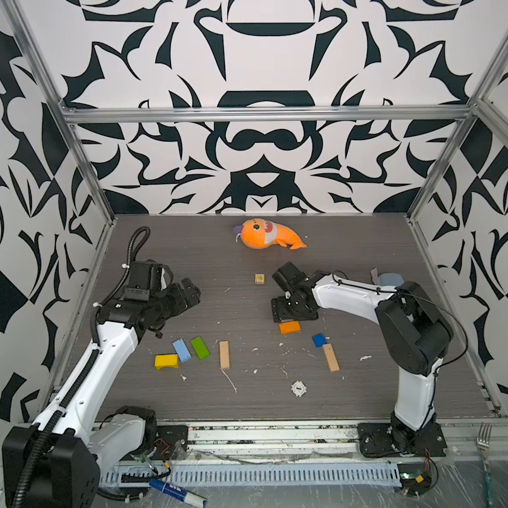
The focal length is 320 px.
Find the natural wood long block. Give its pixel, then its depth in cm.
(331, 356), 87.7 cm
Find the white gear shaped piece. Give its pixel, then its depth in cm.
(298, 387), 83.3 cm
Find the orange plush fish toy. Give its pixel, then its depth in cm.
(254, 233), 106.8 cm
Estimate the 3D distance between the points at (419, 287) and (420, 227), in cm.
82.9
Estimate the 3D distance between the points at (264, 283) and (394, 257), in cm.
47.7
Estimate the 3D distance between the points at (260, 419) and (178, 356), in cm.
26.8
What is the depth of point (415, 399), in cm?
59.4
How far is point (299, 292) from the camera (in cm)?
71.9
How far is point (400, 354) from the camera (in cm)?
53.0
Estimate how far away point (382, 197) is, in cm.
122.5
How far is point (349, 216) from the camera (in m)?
1.25
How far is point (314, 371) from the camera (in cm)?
86.4
